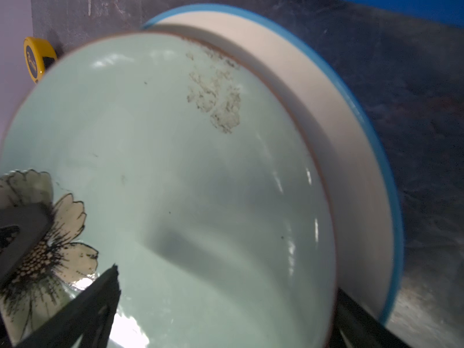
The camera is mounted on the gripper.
Which thirds line would the yellow tape measure have to cross the centre of the frame to reach: left or right?
right
Quick one, camera's view: which side of the yellow tape measure is closer to the gripper, left or right?
right
